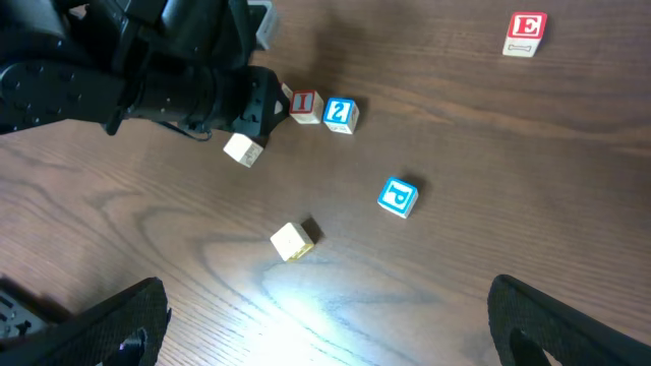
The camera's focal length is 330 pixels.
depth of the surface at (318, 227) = 376 mm.
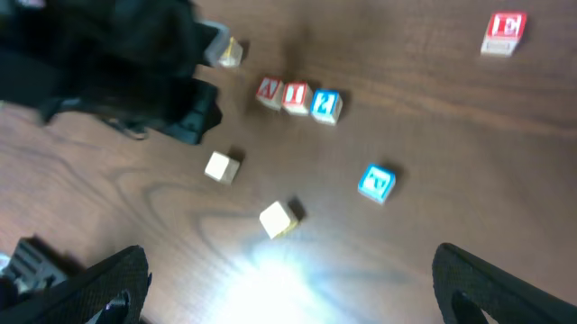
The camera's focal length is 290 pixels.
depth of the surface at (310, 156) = 382 mm.
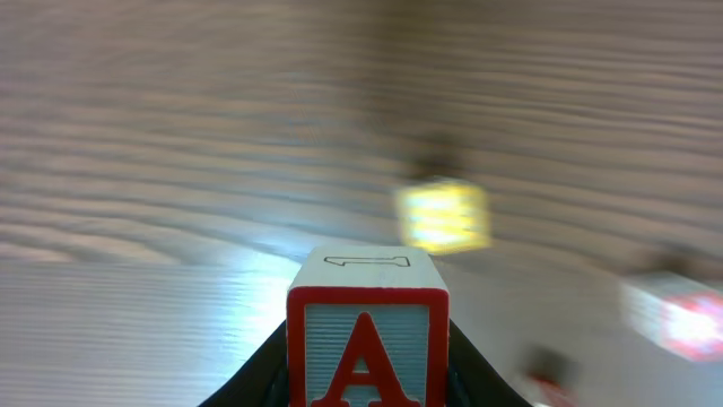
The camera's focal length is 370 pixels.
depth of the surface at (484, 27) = 188 mm.
